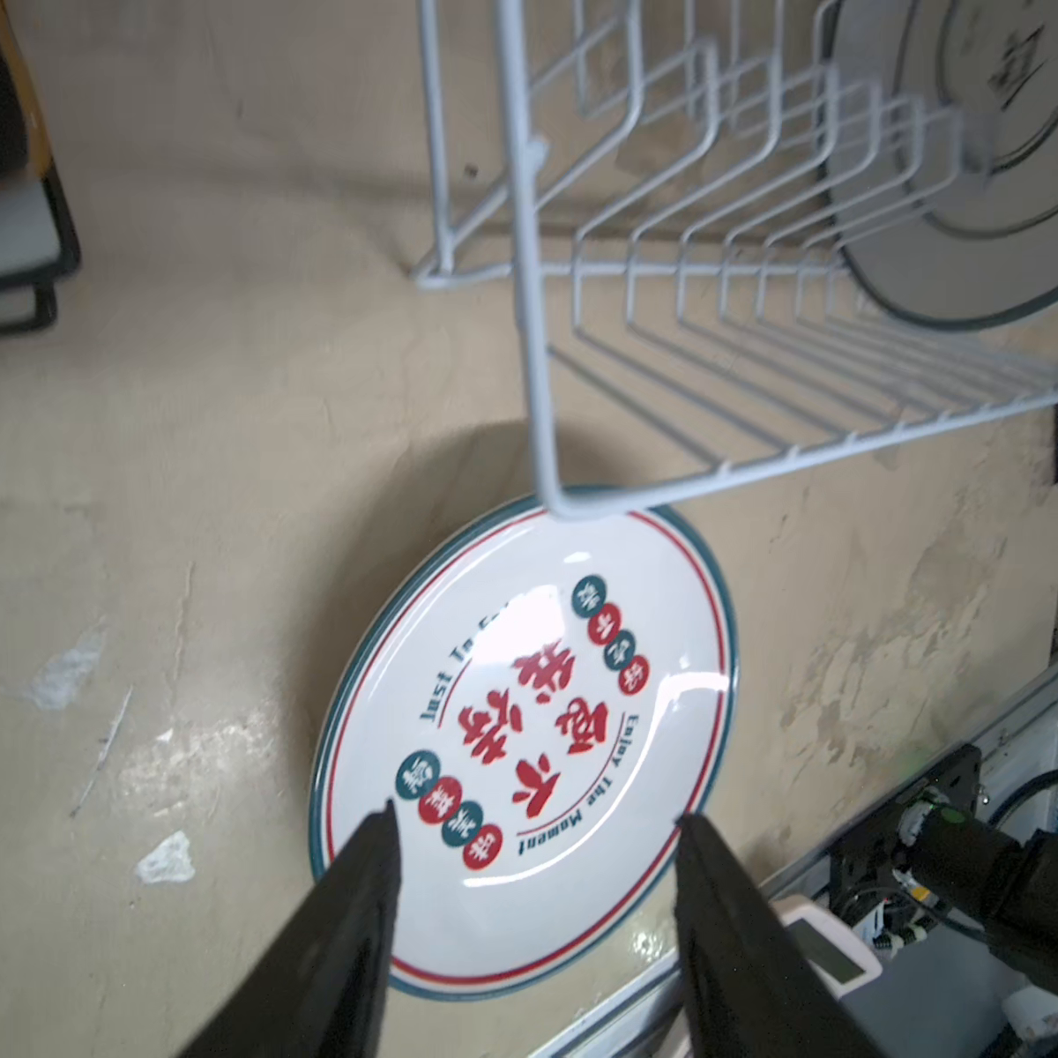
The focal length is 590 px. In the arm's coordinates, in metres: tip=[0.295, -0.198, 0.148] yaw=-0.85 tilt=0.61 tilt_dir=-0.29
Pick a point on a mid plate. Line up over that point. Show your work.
Mid plate: at (532, 711)
Spot straight below the gripper: (333, 610)
Offset right in the picture: about 0.076 m
Offset up in the picture: about -0.052 m
Picture right, in the arm's axes = (cos(yaw), sin(yaw)) = (cos(-0.85), sin(-0.85)) = (0.660, -0.751)
Picture up, in the arm's axes = (-sin(yaw), cos(yaw)) = (0.751, 0.660)
Move = offset right * picture right + offset up * picture up = 0.076 * (0.660, -0.751) + (-0.052) * (0.751, 0.660) = (0.011, -0.091) m
Goal = tip + move = (0.295, -0.198) + (0.011, -0.091) = (0.306, -0.289) m
Distance to move = sqrt(0.011^2 + (-0.091)^2) = 0.092 m
Lined up to begin with (within 0.02 m)? 0.092 >= 0.02, so no
